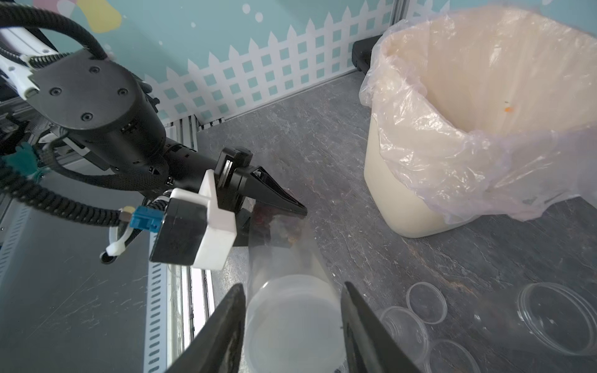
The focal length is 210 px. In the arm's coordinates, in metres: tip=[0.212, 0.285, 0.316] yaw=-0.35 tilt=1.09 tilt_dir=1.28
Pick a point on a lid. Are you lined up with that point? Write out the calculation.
Lid: pixel (426, 301)
Where the gripper would land if lowered vertically: (295, 301)
Offset right in the image ≈ 0.184 m
Offset up in the image ≈ 0.039 m
Image right, in the arm's axes = (cos(yaw), sin(yaw)) = (cos(-0.35), sin(-0.35)) = (0.939, -0.343)
Image up, in the arm's axes = (-sin(yaw), cos(yaw)) = (0.343, 0.939)
Move = offset right × image right + offset up × image up = 0.184 × (0.939, -0.343) + 0.039 × (0.343, 0.939) = (0.186, -0.026) m
Goal = tip + move = (0.212, 0.285) + (0.186, -0.026) = (0.398, 0.259) m
Distance to move = √(0.186² + (-0.026)²) = 0.188 m
Lined up (within 0.02 m)? 0.188 ≥ 0.02, so no
